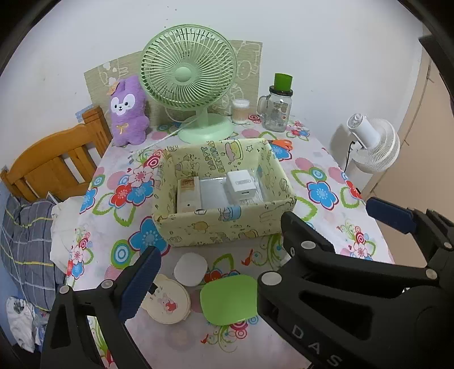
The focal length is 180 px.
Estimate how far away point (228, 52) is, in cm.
26.0
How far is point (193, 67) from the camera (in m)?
0.265
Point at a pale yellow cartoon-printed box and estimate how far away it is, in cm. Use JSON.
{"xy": [212, 159], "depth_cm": 32.8}
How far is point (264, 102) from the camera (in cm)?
47.9
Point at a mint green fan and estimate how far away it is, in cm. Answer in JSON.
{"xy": [188, 65], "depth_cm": 26.1}
